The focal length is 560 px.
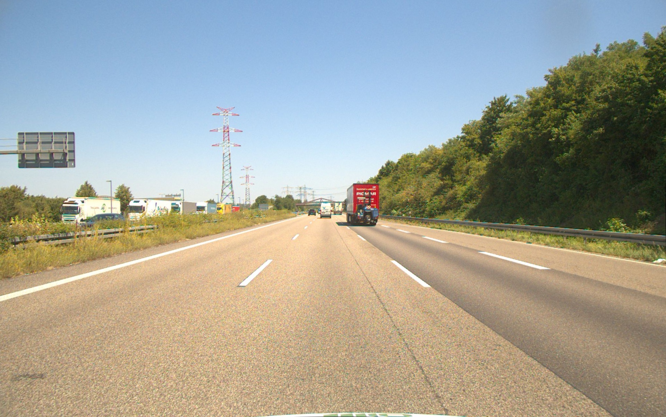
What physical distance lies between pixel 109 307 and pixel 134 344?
8.49ft

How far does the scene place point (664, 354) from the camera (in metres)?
5.98

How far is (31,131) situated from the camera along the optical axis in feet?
156

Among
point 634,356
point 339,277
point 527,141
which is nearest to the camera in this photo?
point 634,356

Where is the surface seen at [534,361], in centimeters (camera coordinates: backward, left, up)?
(-578, -202, -154)

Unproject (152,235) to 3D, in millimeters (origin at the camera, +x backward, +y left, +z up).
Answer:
(-24111, 7995, -1262)

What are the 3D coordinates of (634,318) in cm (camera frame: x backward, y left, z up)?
(-796, -420, -153)

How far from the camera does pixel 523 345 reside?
6.39 m

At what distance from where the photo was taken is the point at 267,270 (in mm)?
14076

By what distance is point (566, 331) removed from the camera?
711 centimetres

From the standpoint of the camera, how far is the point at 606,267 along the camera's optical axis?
15.0 m

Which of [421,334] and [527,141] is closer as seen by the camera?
[421,334]

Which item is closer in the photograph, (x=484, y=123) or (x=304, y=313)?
(x=304, y=313)

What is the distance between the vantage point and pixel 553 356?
5.93 meters

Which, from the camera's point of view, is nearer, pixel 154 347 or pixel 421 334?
pixel 154 347

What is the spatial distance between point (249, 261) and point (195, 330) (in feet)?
30.5

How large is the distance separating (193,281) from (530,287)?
272 inches

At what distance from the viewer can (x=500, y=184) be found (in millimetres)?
47643

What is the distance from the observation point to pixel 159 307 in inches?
345

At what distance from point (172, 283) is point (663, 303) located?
9.12m

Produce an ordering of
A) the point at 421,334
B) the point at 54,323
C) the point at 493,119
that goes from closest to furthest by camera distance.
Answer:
the point at 421,334 < the point at 54,323 < the point at 493,119

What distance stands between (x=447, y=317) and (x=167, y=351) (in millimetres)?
3951

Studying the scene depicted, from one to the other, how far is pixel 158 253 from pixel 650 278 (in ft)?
48.8
